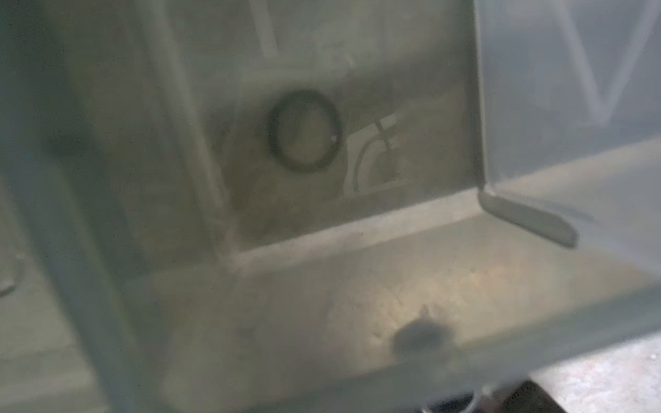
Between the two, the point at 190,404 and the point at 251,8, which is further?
the point at 251,8

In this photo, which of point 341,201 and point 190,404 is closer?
point 190,404

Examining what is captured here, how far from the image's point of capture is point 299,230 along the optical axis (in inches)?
3.13

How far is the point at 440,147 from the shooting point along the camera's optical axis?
0.265ft

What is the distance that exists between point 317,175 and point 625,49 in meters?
0.07

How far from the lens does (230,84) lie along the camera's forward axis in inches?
2.82

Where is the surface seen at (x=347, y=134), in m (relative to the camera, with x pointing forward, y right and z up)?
(0.077, 0.003, 0.014)

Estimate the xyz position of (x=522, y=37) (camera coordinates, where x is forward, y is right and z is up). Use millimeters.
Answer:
(79, 41, 33)

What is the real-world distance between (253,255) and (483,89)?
6.1 centimetres

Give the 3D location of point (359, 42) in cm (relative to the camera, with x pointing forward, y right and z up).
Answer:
(7.4, 0.6, 3.0)

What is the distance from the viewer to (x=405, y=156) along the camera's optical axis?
0.08 m

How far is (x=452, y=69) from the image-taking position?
0.08 m

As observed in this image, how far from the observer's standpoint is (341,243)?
3.16 inches

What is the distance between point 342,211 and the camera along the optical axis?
3.16 inches

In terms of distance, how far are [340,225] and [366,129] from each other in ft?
0.07

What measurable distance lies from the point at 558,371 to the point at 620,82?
0.245ft

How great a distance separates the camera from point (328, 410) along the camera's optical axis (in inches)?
1.47

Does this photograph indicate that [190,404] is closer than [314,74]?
Yes

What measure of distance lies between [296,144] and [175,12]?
0.03m

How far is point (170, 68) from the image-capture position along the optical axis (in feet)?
0.23
